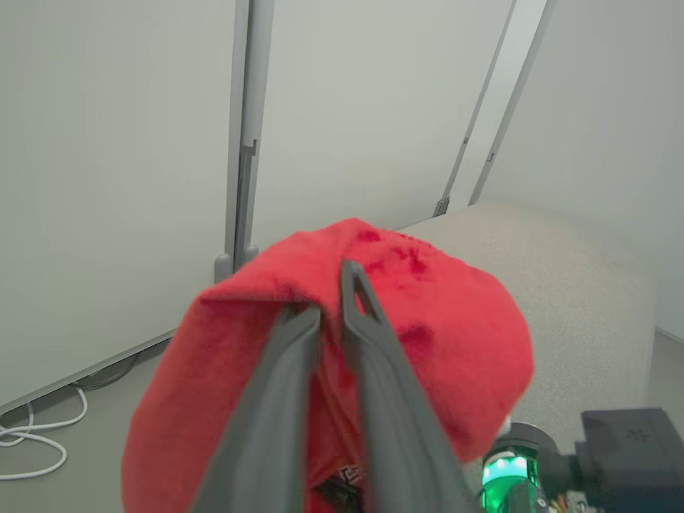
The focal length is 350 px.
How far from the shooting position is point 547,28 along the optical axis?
1098 mm

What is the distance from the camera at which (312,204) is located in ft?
3.07

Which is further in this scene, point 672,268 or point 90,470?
point 672,268

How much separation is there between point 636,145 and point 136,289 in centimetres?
142.6

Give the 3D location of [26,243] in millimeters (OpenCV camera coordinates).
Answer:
(-459, -19, 490)

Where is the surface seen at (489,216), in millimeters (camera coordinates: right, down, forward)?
(432, -117, 1016)

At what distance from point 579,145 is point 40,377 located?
5.084ft

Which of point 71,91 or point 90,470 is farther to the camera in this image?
point 90,470

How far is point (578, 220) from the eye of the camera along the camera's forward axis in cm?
120.6

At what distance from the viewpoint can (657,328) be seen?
3.878ft

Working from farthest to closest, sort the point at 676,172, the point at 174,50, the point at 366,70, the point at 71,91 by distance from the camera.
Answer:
the point at 676,172
the point at 366,70
the point at 174,50
the point at 71,91

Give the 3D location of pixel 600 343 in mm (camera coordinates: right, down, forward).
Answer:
(416, 141, 552)

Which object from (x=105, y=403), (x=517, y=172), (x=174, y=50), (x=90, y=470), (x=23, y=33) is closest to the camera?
(x=23, y=33)

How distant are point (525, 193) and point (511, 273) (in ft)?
2.51

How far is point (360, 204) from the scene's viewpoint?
109.7 cm

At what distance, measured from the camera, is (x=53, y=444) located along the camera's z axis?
0.60 metres

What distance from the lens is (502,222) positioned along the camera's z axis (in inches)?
38.36

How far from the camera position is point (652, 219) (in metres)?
1.08

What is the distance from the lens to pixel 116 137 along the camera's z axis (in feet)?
1.69

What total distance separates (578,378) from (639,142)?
0.97m

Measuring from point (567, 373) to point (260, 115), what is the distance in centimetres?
67.8

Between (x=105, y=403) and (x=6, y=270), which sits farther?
(x=105, y=403)

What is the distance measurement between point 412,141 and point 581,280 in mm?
652
